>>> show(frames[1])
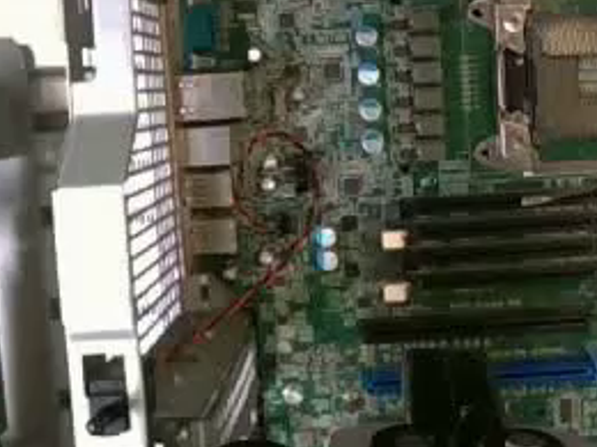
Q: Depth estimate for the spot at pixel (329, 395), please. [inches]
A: 14.7 inches.
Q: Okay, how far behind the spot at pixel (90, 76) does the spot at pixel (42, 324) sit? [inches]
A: 6.8 inches.
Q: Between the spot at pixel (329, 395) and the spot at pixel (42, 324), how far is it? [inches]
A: 4.9 inches.
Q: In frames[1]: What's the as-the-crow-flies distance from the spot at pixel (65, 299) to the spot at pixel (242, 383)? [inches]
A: 4.9 inches.
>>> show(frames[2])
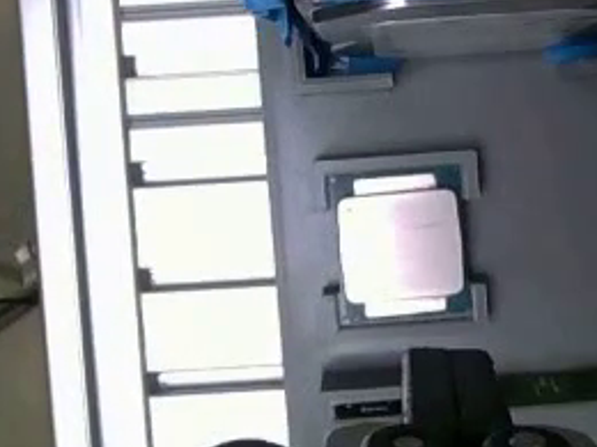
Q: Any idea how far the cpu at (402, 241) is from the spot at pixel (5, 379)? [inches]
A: 40.7 inches.
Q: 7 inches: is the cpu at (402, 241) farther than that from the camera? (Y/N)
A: Y.
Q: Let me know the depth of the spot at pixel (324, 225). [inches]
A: 13.0 inches.
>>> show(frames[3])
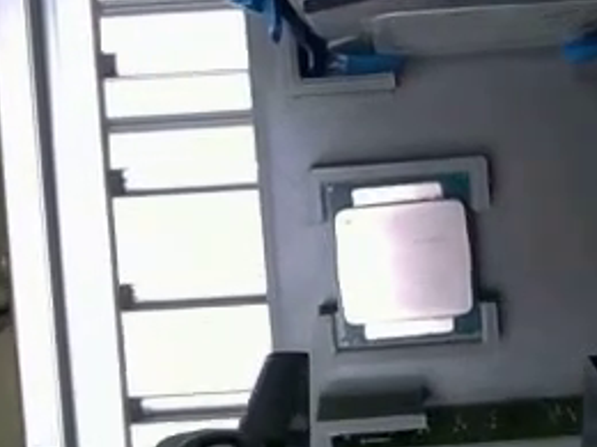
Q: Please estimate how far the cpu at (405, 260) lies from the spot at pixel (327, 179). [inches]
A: 1.4 inches.
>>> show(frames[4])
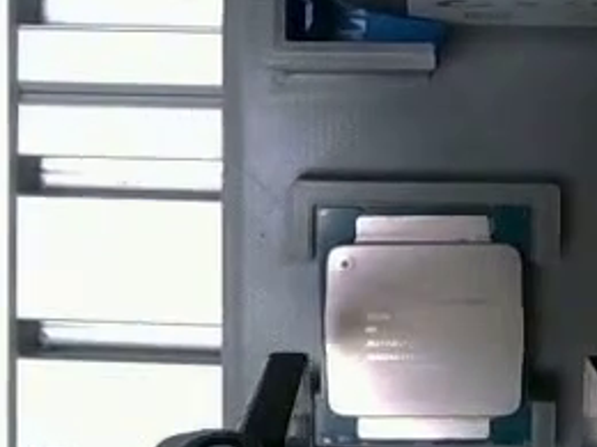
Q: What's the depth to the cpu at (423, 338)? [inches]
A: 7.6 inches.
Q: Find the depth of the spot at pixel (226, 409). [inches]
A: 8.6 inches.
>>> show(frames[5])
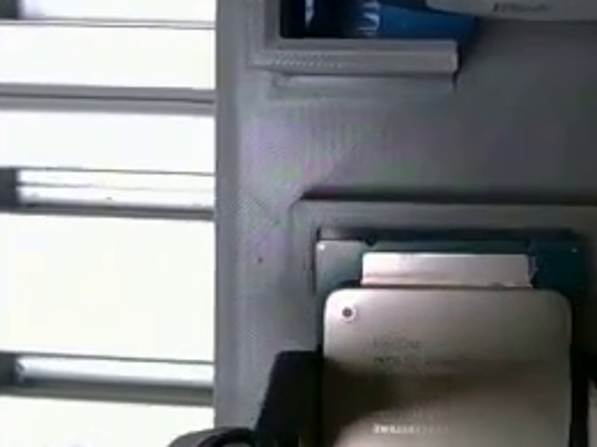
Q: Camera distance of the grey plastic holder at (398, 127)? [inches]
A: 6.9 inches.
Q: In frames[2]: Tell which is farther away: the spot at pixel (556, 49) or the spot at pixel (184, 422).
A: The spot at pixel (184, 422).
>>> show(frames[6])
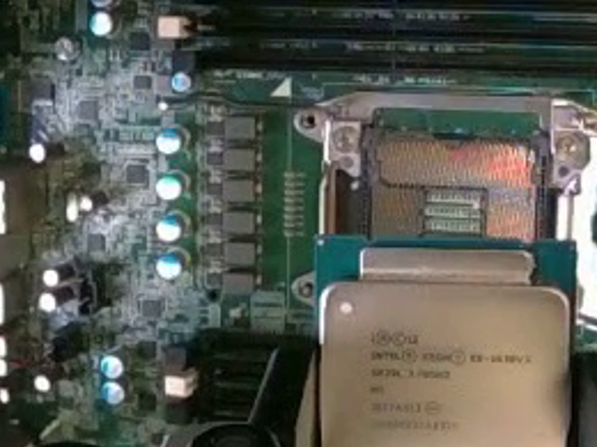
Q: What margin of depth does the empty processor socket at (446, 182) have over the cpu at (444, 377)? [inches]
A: 5.4 inches.
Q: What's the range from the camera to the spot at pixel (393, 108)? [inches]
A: 11.2 inches.
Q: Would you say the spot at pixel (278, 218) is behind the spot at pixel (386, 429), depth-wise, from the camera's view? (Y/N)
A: Y.
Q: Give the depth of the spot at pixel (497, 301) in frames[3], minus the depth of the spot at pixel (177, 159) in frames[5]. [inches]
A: 4.4 inches.
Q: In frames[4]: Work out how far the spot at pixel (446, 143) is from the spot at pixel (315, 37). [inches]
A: 1.6 inches.
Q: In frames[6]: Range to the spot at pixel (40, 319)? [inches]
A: 12.7 inches.
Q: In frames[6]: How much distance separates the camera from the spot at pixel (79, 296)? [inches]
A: 12.3 inches.
